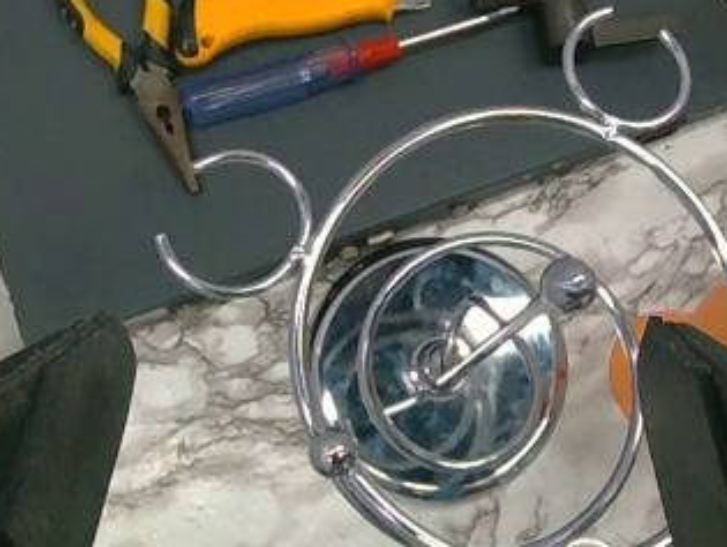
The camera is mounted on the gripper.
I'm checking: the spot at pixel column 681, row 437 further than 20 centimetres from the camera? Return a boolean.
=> False
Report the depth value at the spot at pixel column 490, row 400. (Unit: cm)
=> 49.4
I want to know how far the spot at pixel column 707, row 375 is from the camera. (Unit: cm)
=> 11.7
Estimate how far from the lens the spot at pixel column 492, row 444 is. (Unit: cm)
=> 49.0
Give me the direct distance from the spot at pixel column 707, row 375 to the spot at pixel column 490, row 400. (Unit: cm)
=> 38.2
